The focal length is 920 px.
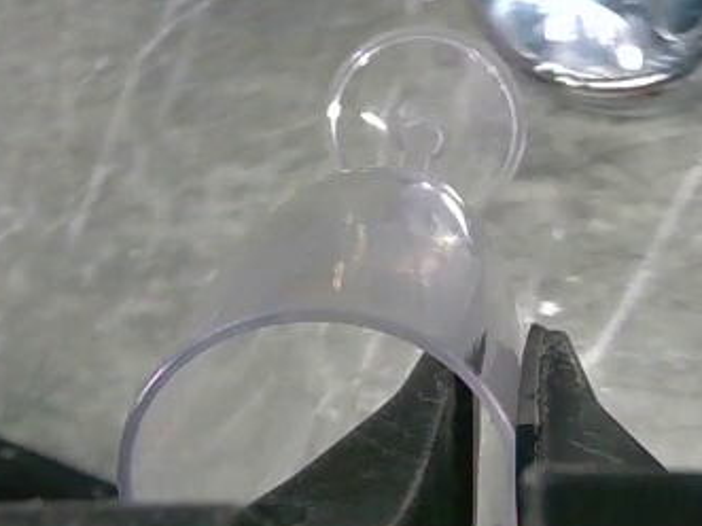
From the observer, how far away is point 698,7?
0.298 meters

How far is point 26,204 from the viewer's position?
55.1 centimetres

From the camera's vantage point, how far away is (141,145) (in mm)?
494

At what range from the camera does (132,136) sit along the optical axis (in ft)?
1.636

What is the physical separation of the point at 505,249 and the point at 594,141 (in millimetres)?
57

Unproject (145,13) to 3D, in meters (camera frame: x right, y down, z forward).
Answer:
(-0.101, -0.127, 0.493)

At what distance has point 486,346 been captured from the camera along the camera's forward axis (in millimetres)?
130

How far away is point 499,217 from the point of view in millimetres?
367

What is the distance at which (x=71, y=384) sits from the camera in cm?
52.7

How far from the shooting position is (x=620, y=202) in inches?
13.18

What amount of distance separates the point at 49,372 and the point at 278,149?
194 mm

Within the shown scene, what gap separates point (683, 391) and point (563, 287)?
6.1 centimetres

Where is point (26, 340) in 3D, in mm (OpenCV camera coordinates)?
(-172, 42, 550)

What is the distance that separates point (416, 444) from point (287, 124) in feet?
1.162

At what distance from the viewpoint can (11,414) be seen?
55.7 cm

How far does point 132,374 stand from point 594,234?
10.32 inches

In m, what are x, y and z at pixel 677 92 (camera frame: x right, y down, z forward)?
(0.118, -0.062, 0.317)

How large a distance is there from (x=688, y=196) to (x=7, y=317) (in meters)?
0.395
